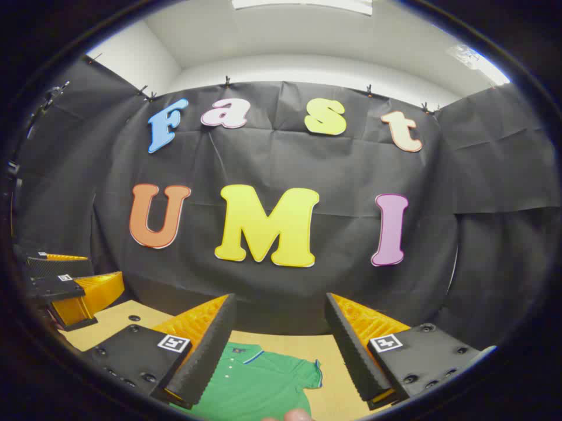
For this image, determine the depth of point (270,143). about 72.8 centimetres
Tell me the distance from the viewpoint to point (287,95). about 80.3 centimetres
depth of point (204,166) about 68.0 centimetres
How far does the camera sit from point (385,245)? about 62.2 centimetres
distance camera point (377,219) about 65.0 centimetres
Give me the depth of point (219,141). about 70.1 centimetres
